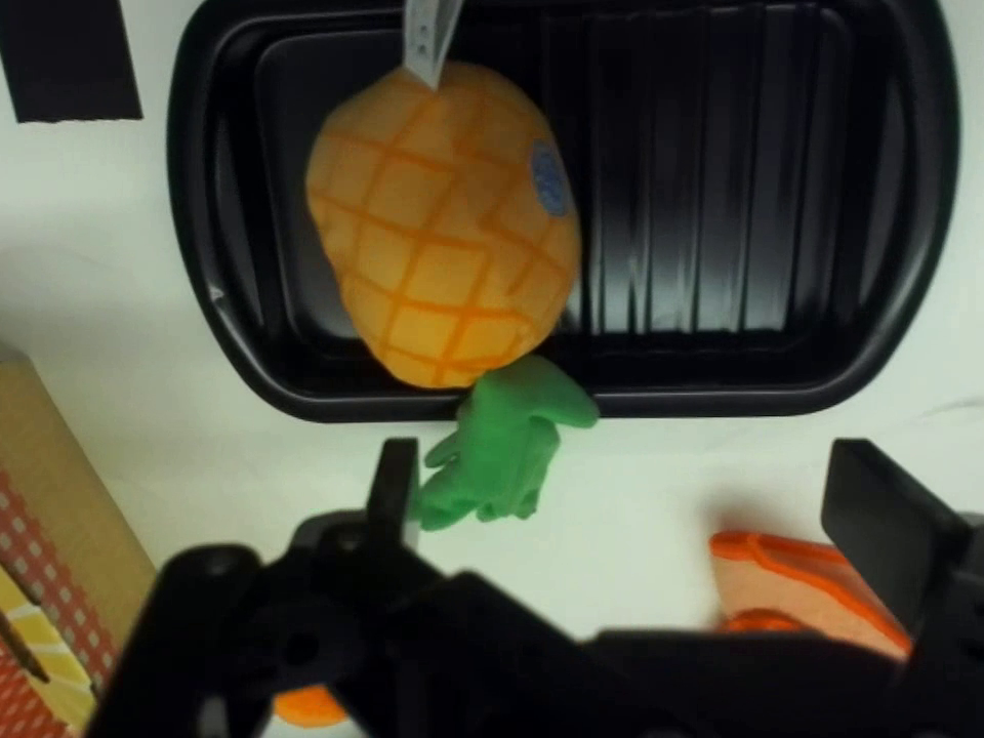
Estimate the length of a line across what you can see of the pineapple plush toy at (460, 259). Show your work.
Real span ≈ 15.1 cm
Opposite edges: (396, 70), (539, 487)
Span in pixels = √((539 - 396)² + (487 - 70)²) = 441 px
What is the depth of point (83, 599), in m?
0.294
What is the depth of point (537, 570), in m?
0.345
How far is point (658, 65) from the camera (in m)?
0.254
